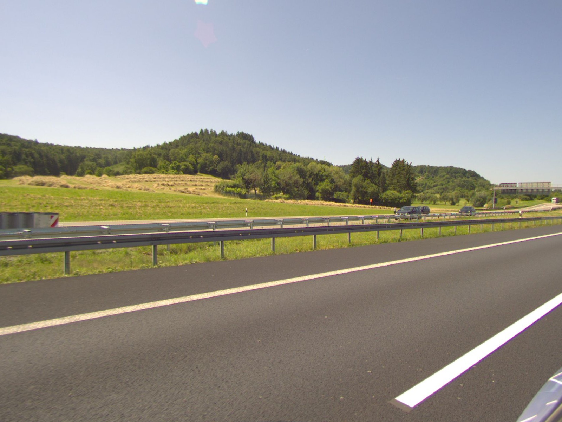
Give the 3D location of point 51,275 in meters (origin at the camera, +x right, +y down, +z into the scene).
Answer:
(-5.02, 1.36, 7.63)

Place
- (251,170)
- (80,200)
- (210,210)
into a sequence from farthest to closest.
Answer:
(251,170) > (210,210) > (80,200)

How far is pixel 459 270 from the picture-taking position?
8.31 meters

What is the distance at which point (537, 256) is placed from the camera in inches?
424

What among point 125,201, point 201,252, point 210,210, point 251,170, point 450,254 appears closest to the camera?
point 450,254

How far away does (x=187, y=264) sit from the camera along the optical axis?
8857mm

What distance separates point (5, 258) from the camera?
845 cm

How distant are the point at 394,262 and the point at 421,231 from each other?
40.0 feet

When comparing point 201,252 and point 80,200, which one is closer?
point 201,252

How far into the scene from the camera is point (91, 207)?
31935mm

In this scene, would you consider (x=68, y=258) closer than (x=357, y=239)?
Yes

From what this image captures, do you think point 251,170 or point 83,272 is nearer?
point 83,272

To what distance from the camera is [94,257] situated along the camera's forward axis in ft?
31.6

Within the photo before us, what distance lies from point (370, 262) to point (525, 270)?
139 inches

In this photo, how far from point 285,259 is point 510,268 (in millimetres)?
5676

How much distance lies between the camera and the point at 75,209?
3059cm

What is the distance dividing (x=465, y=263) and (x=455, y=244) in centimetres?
505

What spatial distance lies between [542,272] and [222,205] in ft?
121

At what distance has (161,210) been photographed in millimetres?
35682

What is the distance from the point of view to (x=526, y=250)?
39.9 ft

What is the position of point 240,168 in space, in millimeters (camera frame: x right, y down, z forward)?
(-8318, -8479, 71845)

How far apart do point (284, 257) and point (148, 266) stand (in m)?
3.70

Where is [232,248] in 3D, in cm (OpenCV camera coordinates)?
(-179, 132, 1277)
